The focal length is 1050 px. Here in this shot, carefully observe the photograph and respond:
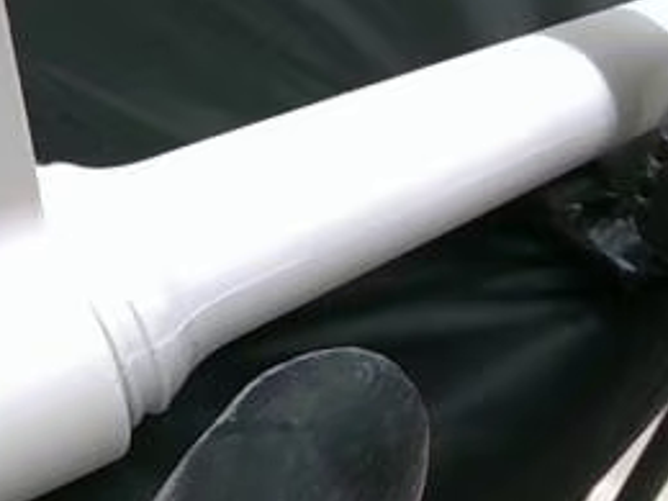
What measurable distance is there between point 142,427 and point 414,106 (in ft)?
0.284

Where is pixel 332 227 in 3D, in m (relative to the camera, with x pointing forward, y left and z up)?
(0.205, 0.000, 0.004)

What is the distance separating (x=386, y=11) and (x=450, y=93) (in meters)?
0.099

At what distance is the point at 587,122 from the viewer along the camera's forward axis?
0.777 ft

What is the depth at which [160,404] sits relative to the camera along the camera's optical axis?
0.604 ft

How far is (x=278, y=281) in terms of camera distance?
7.89 inches

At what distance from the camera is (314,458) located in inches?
3.04

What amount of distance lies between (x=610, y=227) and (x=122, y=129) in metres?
0.115

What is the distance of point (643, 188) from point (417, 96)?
0.182ft

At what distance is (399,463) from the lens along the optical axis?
0.300 ft

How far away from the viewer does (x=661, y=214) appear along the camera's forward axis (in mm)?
224

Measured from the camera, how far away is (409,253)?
238mm

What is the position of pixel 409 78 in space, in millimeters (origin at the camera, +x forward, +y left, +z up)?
(232, -17, 37)

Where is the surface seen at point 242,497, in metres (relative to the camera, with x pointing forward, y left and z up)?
(0.071, 0.006, -0.017)

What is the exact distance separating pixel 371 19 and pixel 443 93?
0.094 metres

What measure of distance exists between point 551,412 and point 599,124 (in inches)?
2.67

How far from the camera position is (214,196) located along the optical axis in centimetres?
19.6

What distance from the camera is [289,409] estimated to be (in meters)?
0.085
